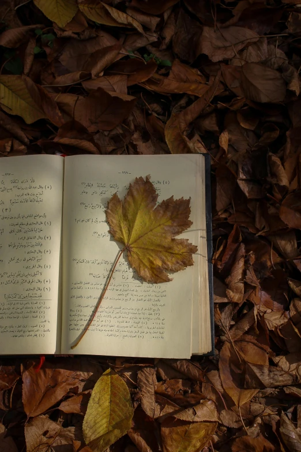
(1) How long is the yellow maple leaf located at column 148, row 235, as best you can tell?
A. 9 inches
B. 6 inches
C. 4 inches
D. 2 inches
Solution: A
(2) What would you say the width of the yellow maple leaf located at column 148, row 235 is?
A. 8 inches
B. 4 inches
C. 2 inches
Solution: B
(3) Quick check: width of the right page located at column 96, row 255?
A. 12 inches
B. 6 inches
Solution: B
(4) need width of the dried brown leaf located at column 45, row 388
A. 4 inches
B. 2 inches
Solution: B
